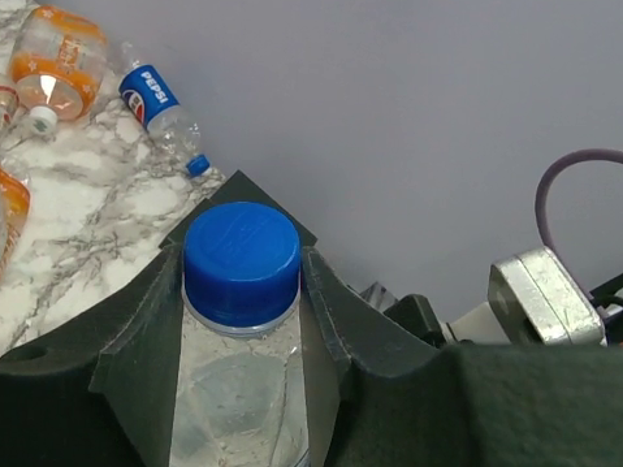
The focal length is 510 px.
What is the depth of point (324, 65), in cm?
67.7
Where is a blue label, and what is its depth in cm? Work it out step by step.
Location: (145, 91)
Edge pixels: (127, 106), (164, 81)
Apparent size = √((164 − 127)² + (106 − 81)²) = 45 px
Actual size ≈ 6.3 cm
Depth = focal length × actual size ÷ apparent size = 510 × 6.3 ÷ 45 = 71.4 cm
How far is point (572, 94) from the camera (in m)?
0.572
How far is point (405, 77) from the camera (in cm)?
64.1
